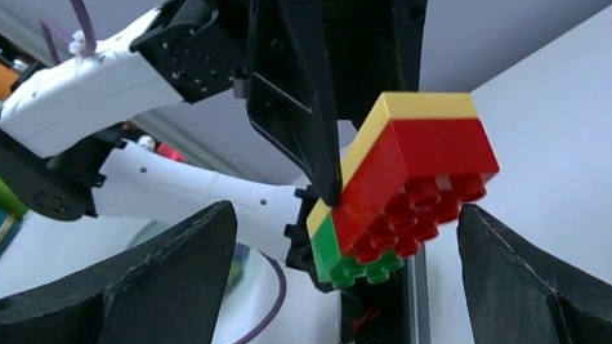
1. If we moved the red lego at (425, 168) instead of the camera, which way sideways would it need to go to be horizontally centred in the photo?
Left
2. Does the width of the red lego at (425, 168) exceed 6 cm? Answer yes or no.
No
